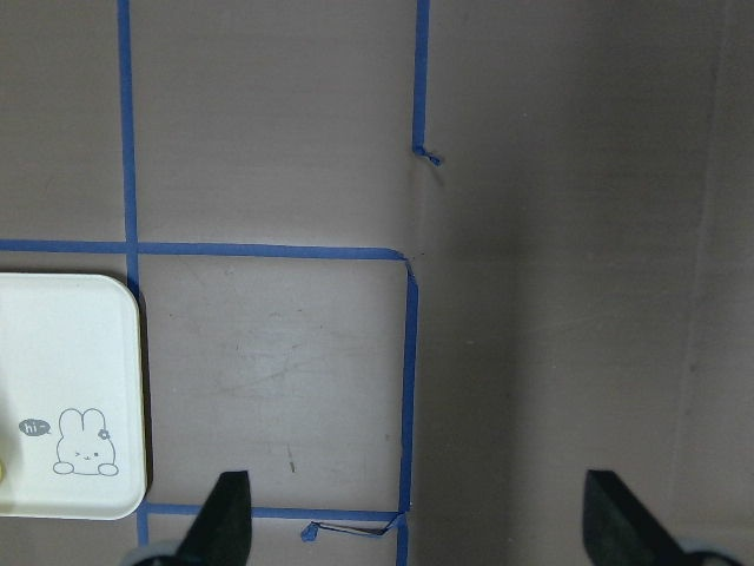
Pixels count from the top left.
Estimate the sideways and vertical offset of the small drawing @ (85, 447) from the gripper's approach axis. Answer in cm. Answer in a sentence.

The gripper should go 28 centimeters to the left and 13 centimeters down.

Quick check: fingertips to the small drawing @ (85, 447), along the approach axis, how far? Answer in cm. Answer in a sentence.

For the fingertips to be even with the small drawing @ (85, 447), the arm must advance 32 centimeters.

